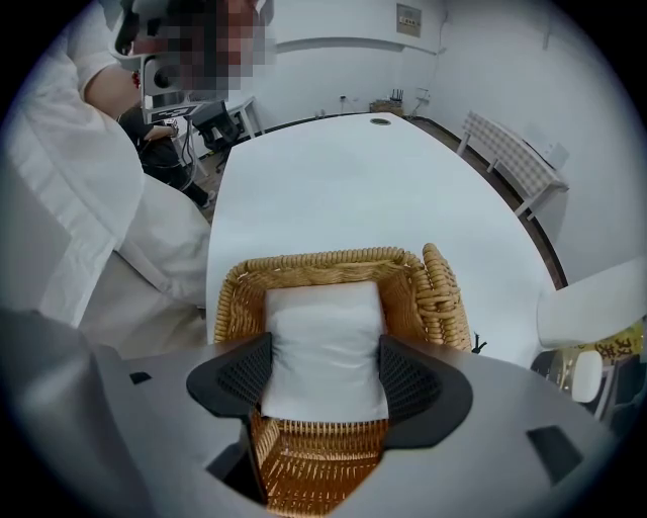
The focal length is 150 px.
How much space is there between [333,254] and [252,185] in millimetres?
281

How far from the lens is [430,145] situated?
29.4 cm

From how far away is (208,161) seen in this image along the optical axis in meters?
2.053

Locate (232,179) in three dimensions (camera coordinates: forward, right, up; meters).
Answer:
(0.306, -0.215, 0.190)

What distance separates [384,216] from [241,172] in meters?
0.339

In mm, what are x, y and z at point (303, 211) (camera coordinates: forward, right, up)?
(230, -30, 74)

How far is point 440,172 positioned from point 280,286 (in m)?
0.364

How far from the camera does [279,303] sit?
12.1 cm

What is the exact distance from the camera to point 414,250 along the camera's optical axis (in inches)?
7.15

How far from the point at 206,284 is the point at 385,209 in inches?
11.51

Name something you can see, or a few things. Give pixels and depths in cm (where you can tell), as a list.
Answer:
- wicker basket (303, 265): 10.0 cm
- soft white pack (325, 348)

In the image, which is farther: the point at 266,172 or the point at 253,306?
the point at 266,172

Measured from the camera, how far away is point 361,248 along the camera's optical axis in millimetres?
189

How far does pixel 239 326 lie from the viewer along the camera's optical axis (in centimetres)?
9.4

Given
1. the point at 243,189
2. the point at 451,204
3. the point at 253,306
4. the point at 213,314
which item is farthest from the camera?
the point at 243,189

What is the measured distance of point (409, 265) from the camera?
0.284 feet

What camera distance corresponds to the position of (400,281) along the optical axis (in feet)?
0.333

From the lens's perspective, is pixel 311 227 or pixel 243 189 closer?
pixel 311 227
